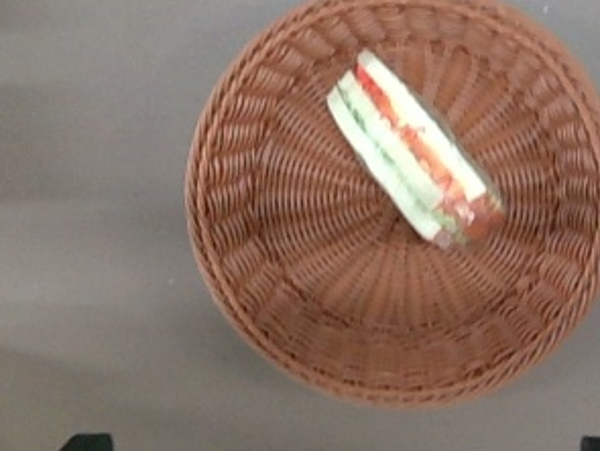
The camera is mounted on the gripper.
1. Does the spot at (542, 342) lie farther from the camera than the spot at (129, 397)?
no
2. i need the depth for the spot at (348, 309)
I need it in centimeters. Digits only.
59.3
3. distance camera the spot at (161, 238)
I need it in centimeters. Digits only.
61.6
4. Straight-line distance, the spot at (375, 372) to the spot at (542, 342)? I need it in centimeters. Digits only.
12.2
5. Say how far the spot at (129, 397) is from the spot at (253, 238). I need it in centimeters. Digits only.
17.0
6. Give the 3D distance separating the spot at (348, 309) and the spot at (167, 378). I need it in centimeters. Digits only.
15.6
